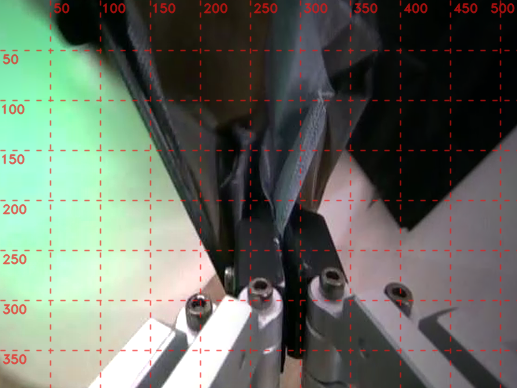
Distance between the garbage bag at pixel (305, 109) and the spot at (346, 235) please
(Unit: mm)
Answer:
455
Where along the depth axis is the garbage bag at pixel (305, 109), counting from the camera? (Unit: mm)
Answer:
122
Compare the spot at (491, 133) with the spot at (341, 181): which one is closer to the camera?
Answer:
spot at (491, 133)
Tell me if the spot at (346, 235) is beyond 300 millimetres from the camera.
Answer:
yes
